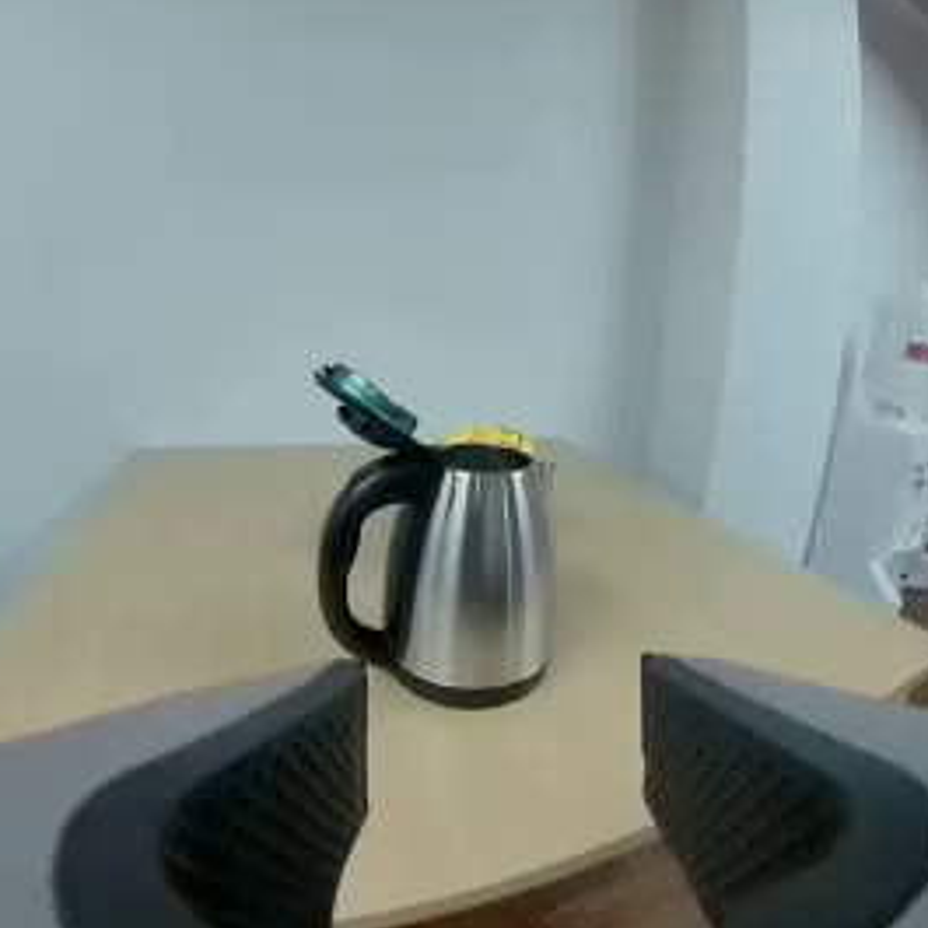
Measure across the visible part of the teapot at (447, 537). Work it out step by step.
Real size: about 18.7 cm
Edges: (320, 537), (551, 537)
Apparent size = 551 - 320 = 231 px
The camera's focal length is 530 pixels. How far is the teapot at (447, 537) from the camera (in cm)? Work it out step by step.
Distance = focal length * real size / apparent size = 530 * 18.7 / 231 = 42.9 cm
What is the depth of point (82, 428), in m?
0.962
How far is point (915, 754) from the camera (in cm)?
5.5
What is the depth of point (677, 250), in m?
1.447
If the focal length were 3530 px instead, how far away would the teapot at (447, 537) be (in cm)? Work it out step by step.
Distance = focal length * real size / apparent size = 3530 * 18.7 / 231 = 285.8 cm
